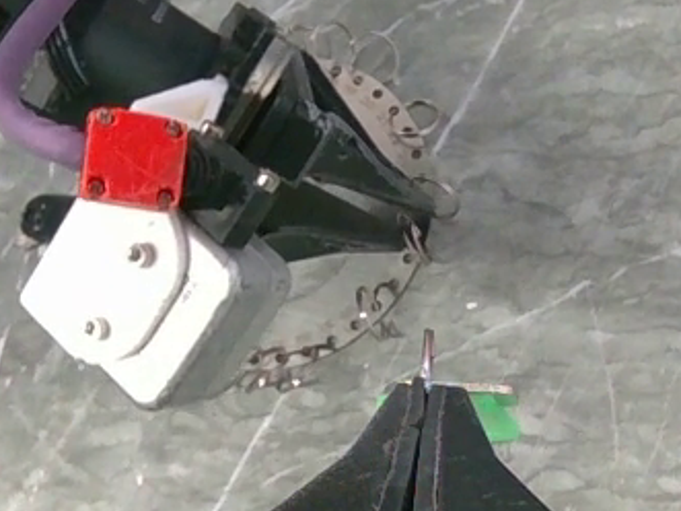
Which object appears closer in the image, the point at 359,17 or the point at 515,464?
the point at 515,464

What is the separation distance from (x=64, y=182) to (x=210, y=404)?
13.5 cm

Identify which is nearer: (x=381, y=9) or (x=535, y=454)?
(x=535, y=454)

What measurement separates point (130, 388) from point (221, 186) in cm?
4.8

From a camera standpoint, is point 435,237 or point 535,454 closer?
point 535,454

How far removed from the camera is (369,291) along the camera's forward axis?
1.204 feet

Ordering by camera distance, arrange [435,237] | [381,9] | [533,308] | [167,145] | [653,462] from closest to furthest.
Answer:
[167,145] < [653,462] < [533,308] < [435,237] < [381,9]

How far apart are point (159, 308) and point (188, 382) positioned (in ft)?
0.060

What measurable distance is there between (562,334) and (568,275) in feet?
0.078

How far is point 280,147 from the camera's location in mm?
250

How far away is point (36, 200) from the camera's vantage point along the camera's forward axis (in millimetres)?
411

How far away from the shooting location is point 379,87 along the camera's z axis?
394 millimetres

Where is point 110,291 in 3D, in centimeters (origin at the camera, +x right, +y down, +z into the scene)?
(-4.8, 0.8, 20.0)

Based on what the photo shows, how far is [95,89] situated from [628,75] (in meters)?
0.210

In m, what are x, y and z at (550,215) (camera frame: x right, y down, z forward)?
(0.084, -0.016, 0.350)

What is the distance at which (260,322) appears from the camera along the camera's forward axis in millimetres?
210

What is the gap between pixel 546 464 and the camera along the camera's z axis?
1.058 ft

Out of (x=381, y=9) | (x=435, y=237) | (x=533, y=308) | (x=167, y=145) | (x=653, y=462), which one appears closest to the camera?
(x=167, y=145)

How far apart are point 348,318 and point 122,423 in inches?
4.22

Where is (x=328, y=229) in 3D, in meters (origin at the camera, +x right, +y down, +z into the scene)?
(-0.003, -0.008, 0.306)

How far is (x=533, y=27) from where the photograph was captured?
37.6 cm

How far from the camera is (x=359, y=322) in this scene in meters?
0.364

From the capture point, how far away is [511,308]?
1.130 feet
